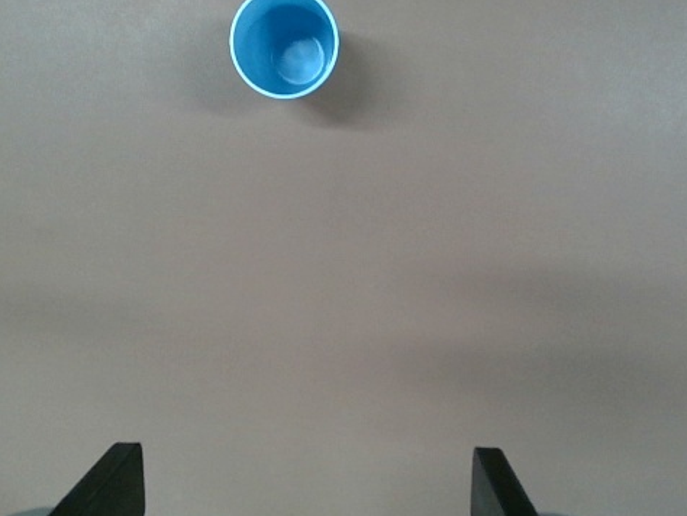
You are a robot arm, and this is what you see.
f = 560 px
(1) Question for the scene: gripper goes 20 in ahead in its facing direction — is the cup still beyond it? (Y/N)
Solution: N
(2) If you want to line up with the cup, is it a left or a right move?
Solution: left
(3) Tell me the up/down offset of the cup relative to the end effector's line of sight in the wrist image. I need it in inches. A rough figure will do. Leave out the unit. Use signs: + is down.
Solution: -8
